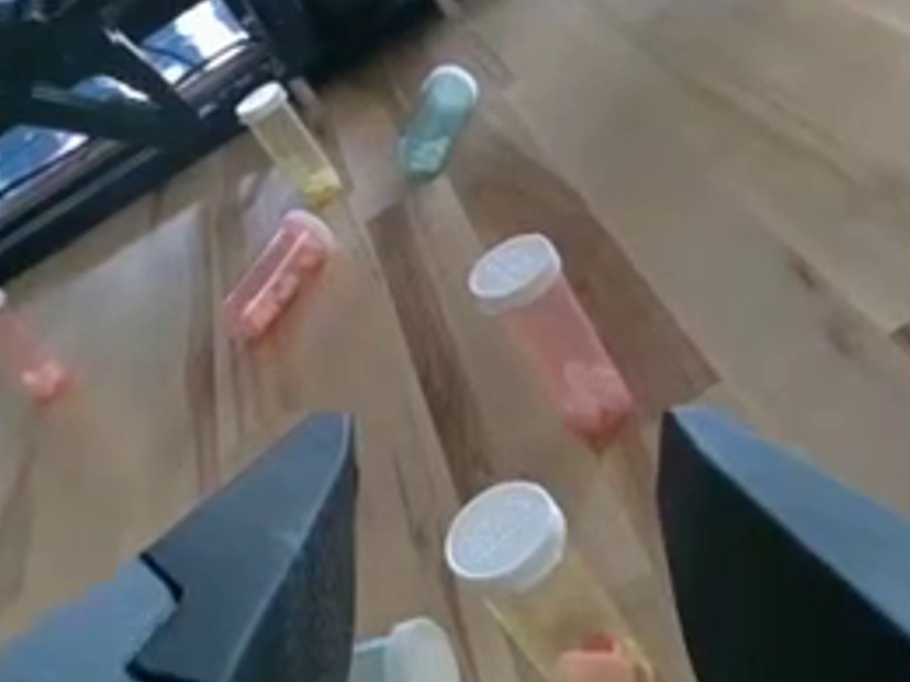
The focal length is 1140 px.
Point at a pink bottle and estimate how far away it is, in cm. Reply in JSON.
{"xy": [523, 292], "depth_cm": 32.2}
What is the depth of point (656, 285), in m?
0.396
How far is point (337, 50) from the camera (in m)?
0.749
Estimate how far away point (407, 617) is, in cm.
33.1
